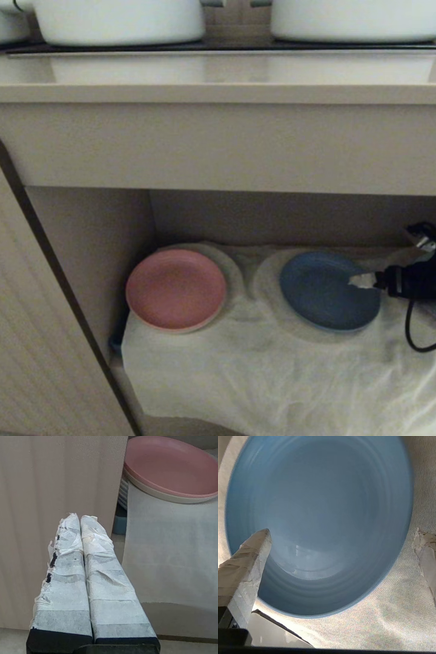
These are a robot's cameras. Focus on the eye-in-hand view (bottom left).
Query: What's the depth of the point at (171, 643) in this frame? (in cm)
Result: 79.9 cm.
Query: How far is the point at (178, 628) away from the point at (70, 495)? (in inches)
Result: 21.7 in.
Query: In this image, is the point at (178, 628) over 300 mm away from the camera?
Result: Yep.
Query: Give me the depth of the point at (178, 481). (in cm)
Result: 50.6 cm.
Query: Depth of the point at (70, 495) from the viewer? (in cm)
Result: 35.7 cm.
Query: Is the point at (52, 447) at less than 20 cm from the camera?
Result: Nope.
